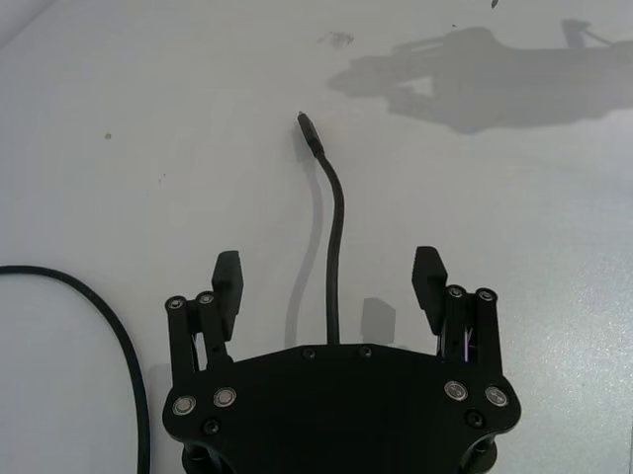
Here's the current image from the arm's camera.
Along the camera's viewing axis, the surface at (167,252) is 215 mm out.
Depth-wise, of the surface at (327,148) and the surface at (456,291), the nearer is the surface at (456,291).
Of the surface at (271,370) and the surface at (111,86), the one sitting further away is the surface at (111,86).
The surface at (516,329) and the surface at (111,86) are 302 mm apart.
The distance from the camera to the surface at (607,128) is 219 mm.
The depth of the surface at (516,329) is 179 mm.
